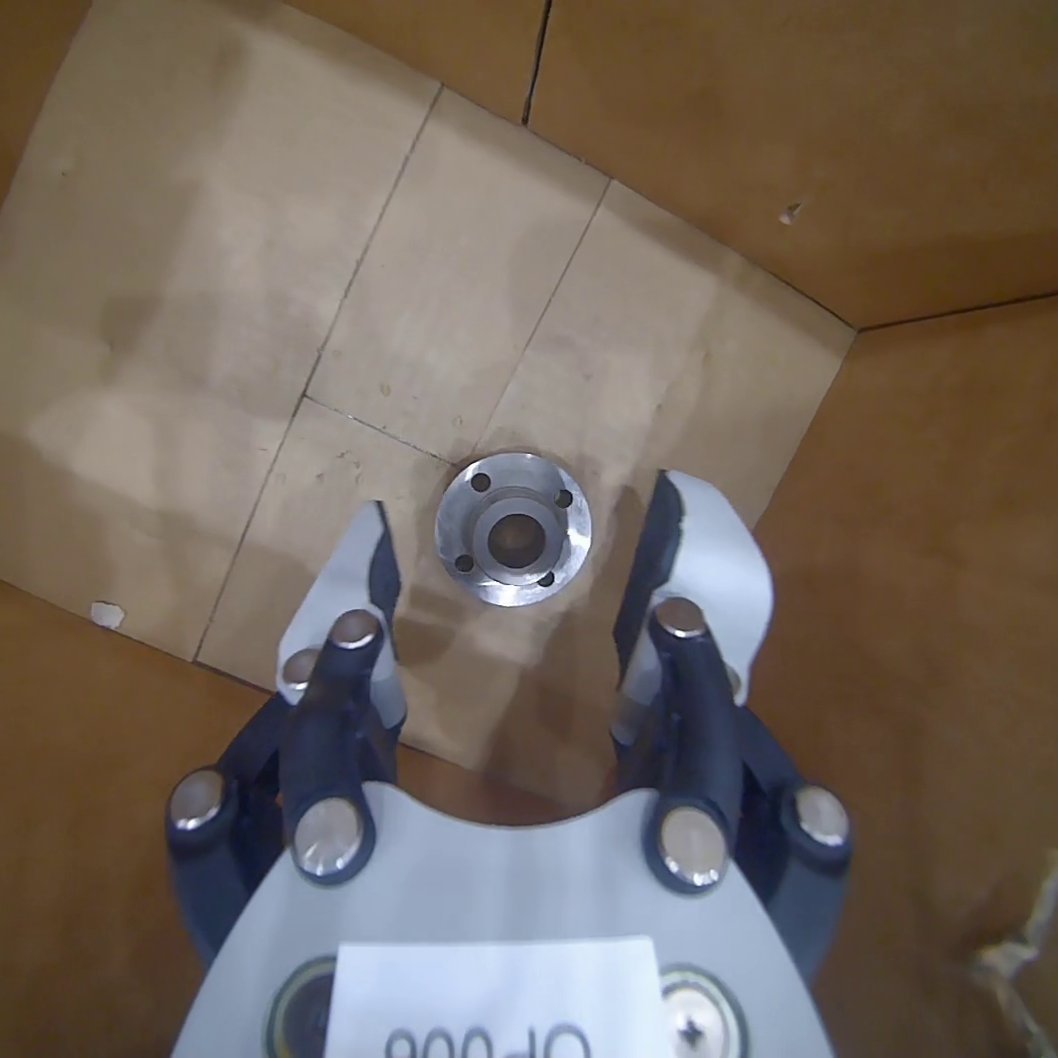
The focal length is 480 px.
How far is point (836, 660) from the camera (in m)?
0.13
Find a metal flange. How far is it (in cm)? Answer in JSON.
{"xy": [514, 545], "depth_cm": 17.4}
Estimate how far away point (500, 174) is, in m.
0.15
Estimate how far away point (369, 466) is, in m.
0.17
